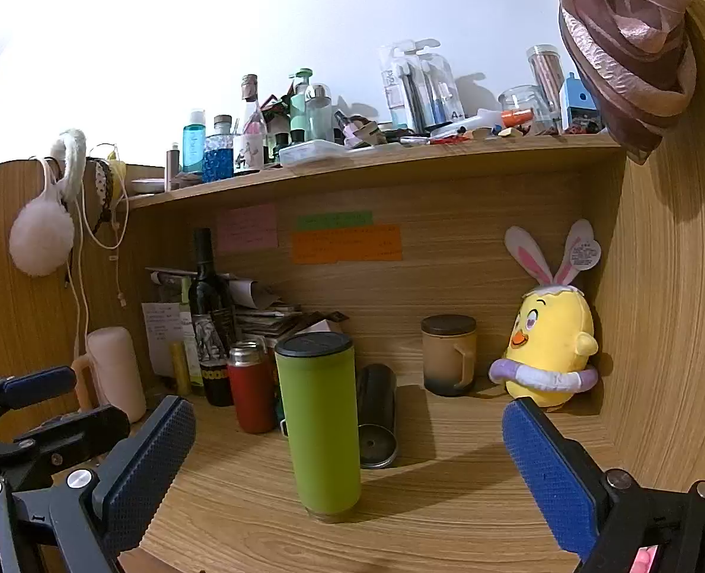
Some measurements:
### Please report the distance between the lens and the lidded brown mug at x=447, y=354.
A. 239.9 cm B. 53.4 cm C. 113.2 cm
B. 53.4 cm

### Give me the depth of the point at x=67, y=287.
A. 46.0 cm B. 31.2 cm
A. 46.0 cm

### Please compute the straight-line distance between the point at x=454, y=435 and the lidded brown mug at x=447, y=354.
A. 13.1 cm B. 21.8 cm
A. 13.1 cm

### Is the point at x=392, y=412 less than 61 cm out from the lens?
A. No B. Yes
B. Yes

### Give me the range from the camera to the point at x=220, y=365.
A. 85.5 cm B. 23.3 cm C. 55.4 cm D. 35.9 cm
C. 55.4 cm

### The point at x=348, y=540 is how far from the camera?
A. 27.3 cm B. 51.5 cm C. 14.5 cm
A. 27.3 cm

